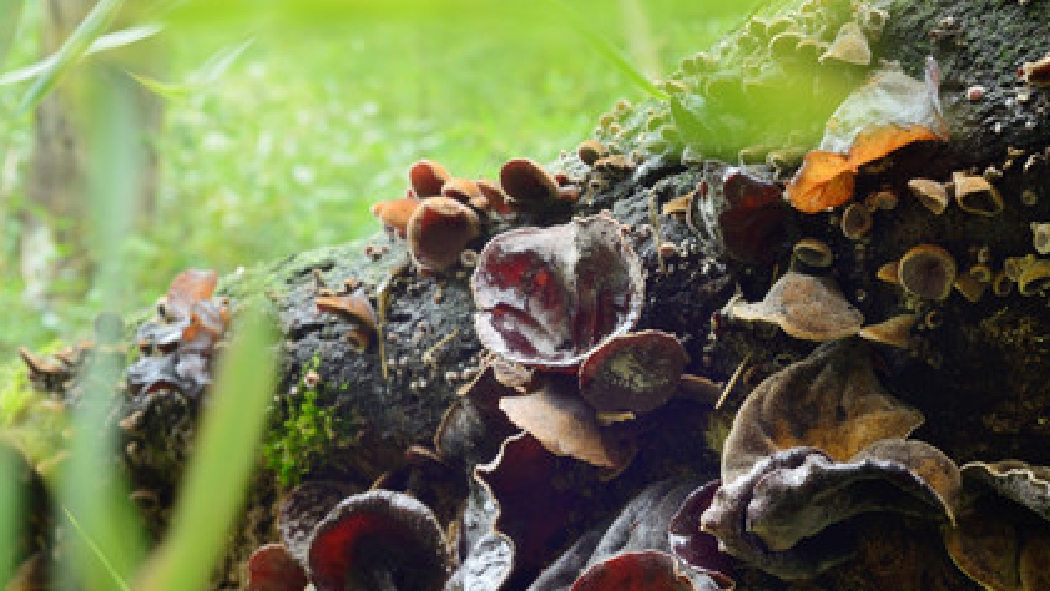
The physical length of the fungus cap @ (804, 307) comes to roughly 3cm.
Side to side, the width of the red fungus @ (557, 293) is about 5cm.
